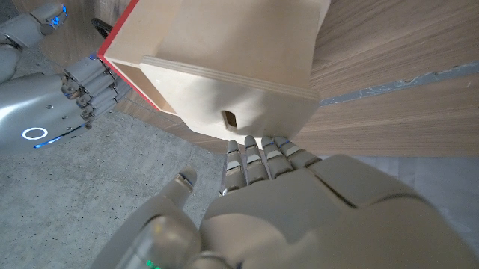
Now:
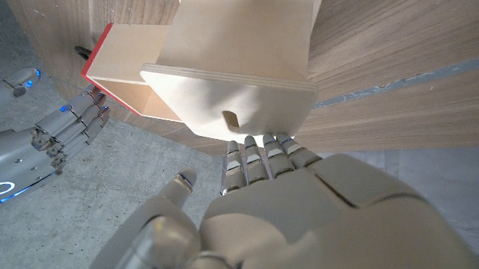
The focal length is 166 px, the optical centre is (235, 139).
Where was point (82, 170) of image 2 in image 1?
[79, 159]
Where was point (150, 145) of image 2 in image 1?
[150, 138]
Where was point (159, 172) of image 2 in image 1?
[157, 167]
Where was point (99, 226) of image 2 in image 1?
[93, 217]
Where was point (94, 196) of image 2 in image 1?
[90, 186]
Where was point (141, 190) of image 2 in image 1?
[139, 183]
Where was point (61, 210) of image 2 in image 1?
[56, 199]
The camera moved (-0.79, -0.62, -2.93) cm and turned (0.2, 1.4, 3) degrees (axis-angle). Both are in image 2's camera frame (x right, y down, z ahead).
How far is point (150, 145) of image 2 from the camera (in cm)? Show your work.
In image 1: (150, 138)
Lens distortion: small
With the camera's turn undone = (150, 138) rotated by (-0.2, -1.4, -3) degrees = (145, 143)
Shift in x = 145 - 150 = -5 px, too small to triangulate
Depth ≈ 81.4 cm
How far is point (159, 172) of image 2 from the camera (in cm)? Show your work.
In image 1: (157, 167)
Lens distortion: small
With the camera's turn undone = (157, 167) rotated by (-0.2, -1.4, -3) degrees = (154, 172)
Shift in x = 154 - 159 = -5 px, too small to triangulate
Depth ≈ 80.9 cm
